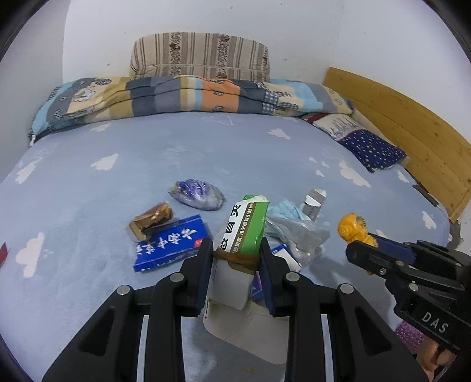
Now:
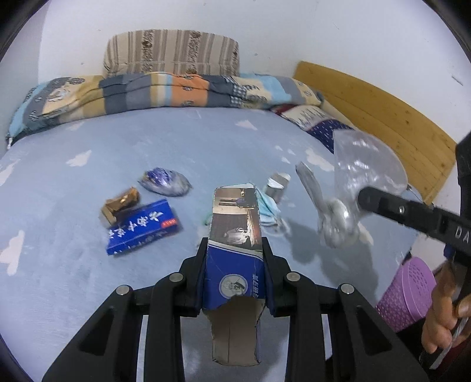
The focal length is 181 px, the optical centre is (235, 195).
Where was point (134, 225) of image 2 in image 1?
[164, 242]
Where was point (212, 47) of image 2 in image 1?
[242, 51]
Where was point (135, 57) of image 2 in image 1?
[163, 59]
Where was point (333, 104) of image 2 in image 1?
[364, 114]
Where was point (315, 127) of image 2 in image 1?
[347, 137]
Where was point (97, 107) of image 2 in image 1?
[124, 109]
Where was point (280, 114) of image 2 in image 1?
[311, 122]
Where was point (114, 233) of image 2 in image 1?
[142, 249]
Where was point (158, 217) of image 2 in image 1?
[191, 235]
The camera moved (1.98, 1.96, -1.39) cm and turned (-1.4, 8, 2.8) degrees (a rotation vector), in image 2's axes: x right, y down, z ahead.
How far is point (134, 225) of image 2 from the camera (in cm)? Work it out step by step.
Same point in image 1: (164, 242)
Lens distortion: too large to triangulate
Depth by eye ≈ 21.2 cm
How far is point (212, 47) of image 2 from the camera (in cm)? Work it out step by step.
Same point in image 1: (242, 51)
Lens distortion: too large to triangulate
Depth by eye ≈ 76.1 cm
